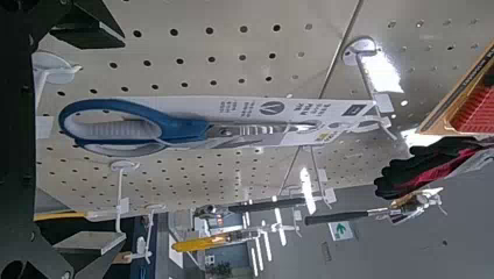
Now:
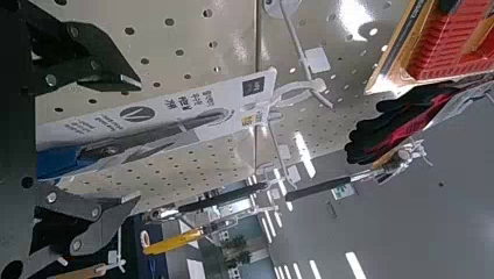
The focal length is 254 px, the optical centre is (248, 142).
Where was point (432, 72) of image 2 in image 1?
[471, 127]
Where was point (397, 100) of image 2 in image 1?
[428, 147]
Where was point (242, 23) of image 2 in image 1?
[322, 65]
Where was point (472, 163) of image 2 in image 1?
[478, 226]
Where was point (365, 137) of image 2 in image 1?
[394, 175]
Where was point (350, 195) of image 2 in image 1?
[348, 239]
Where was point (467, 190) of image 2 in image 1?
[472, 253]
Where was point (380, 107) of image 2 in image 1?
[413, 150]
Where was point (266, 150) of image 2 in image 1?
[297, 173]
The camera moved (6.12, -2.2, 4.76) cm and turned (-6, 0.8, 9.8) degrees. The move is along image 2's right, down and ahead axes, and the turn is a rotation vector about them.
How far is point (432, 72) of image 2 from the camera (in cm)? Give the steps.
Same point in image 1: (471, 127)
Lens distortion: small
Corrected for the turn = (471, 127) rotated by (6, -0.8, -9.8) degrees = (461, 63)
Disparity in x = 461 - 432 = 29 px
Pixels from centre = 461 - 248 = 213 px
Depth = (focal length * move right - pixels from centre * move ahead) / disparity = (254 * 6.12 - 213 * 4.76) / 29 = (1554.48 - 1013.88) / 29 = 540.6 / 29 = 18.6 cm
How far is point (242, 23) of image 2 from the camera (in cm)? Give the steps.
Same point in image 1: (322, 65)
Lens distortion: small
Corrected for the turn = (322, 65) rotated by (6, -0.8, -9.8) degrees = (304, 24)
Disparity in x = 304 - 242 = 62 px
Pixels from centre = 304 - 248 = 56 px
Depth = (focal length * move right - pixels from centre * move ahead) / disparity = (254 * 6.12 - 56 * 4.76) / 62 = (1554.48 - 266.56) / 62 = 1287.92 / 62 = 20.8 cm
